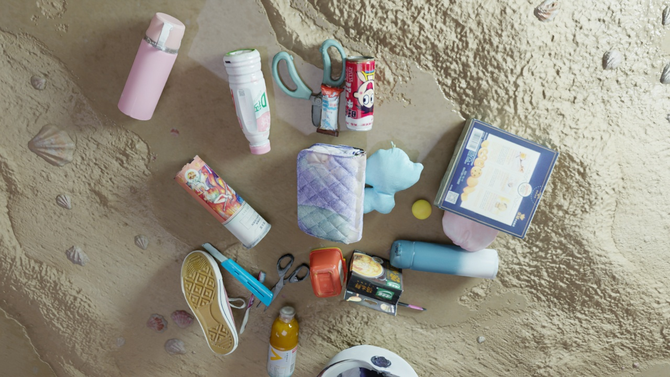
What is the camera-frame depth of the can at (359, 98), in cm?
89.9
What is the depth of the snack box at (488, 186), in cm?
92.2
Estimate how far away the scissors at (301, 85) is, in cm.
91.7
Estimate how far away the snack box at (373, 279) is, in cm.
101.4
